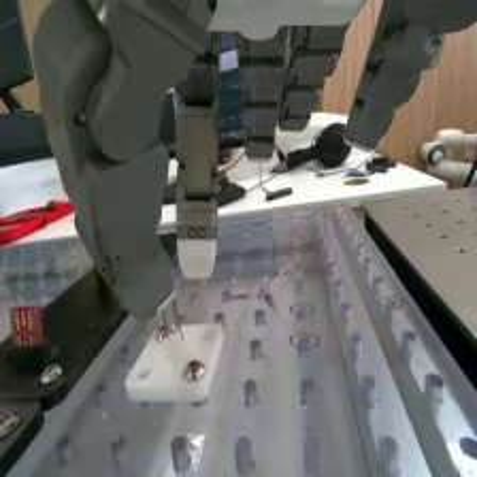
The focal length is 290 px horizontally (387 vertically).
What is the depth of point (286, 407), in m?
0.12
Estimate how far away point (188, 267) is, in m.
0.14
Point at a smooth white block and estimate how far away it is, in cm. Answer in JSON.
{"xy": [158, 375], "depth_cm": 13.1}
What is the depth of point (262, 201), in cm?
67.9
